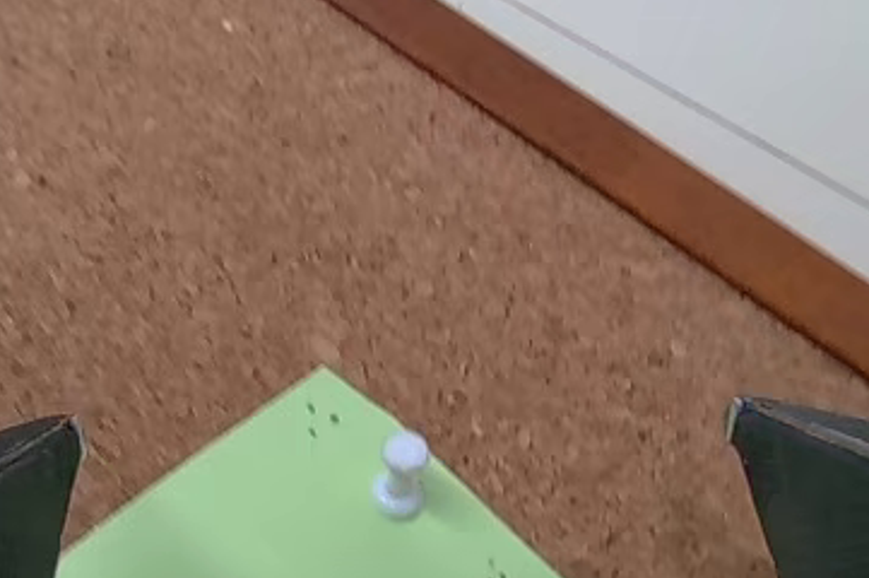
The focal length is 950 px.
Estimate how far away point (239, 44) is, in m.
0.199
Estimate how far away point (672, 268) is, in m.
0.168
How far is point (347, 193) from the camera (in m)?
0.176
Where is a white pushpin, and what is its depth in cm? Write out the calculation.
Location: (408, 453)
Edge pixels: (395, 516), (408, 433)
Span in pixels = √((408 - 395)² + (516 - 433)²) = 84 px
Physical span ≈ 1.3 cm
Distance from the camera = focal length × physical span / span in pixels = 950 × 1.3 / 84 = 14.7 cm
